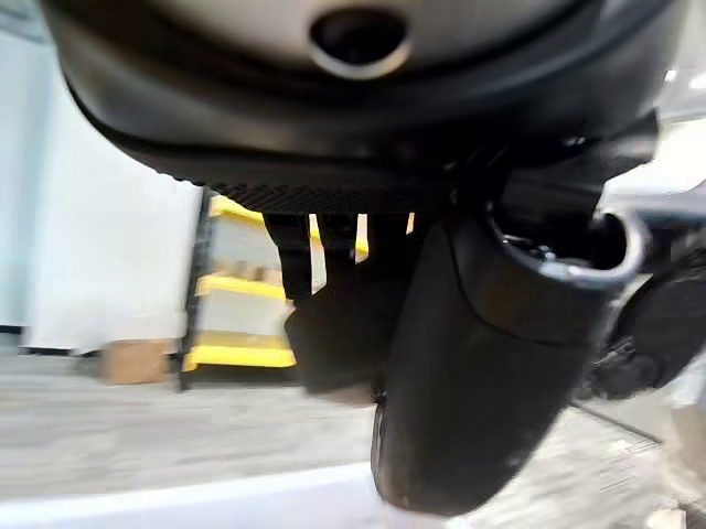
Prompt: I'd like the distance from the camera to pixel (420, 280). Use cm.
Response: Roughly 7.8 cm.

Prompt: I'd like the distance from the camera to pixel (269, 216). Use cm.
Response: Roughly 13.6 cm.

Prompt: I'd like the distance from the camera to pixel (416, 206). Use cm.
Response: Roughly 7.4 cm.

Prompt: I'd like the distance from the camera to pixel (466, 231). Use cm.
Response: Roughly 6.7 cm.

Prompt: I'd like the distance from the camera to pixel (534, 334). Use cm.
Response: Roughly 6.9 cm.

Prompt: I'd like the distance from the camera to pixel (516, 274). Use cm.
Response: Roughly 6.4 cm.

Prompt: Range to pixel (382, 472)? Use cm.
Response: Maybe 10.2 cm.

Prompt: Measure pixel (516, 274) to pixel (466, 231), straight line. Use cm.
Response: Approximately 1.3 cm.

